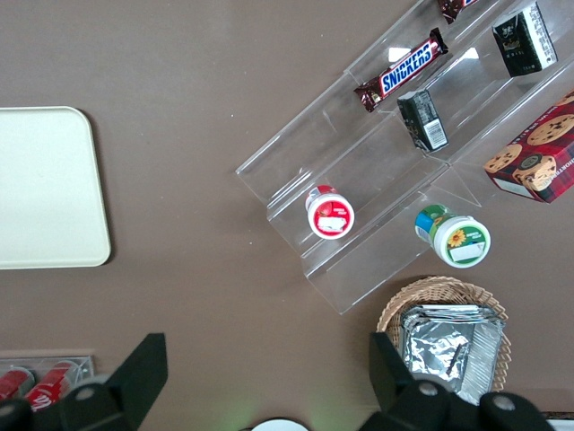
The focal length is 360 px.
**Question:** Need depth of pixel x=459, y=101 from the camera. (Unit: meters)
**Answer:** It's 0.538 meters away.

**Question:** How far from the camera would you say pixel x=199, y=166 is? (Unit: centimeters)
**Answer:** Estimated at 55.6 centimeters.

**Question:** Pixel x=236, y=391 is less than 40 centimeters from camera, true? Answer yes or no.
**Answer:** No.

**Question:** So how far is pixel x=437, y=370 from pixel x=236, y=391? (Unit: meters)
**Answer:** I get 0.362 meters.

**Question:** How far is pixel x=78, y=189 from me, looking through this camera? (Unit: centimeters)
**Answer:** Maybe 56.0 centimeters.

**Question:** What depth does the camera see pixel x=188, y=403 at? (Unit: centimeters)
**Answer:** 67.2 centimeters from the camera.

